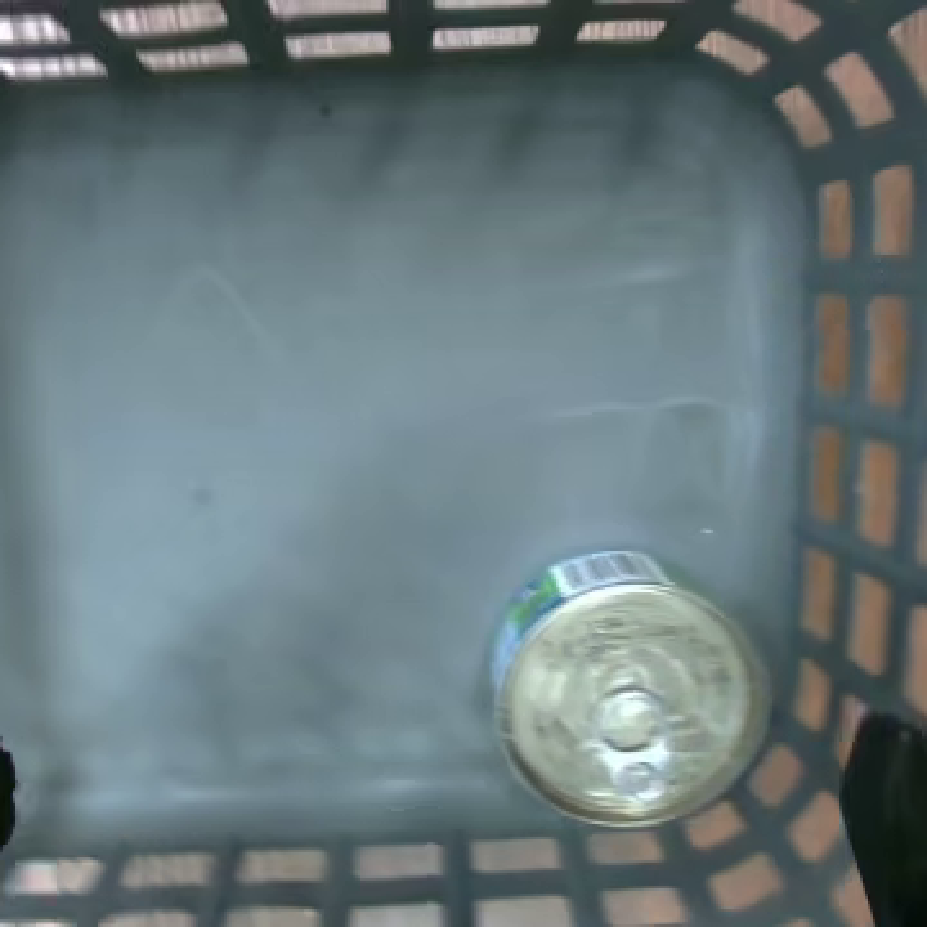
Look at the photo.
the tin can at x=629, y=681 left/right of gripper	right
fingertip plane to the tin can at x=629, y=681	12 centimeters
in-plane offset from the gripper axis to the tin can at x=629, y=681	6 centimeters to the right; 9 centimeters down
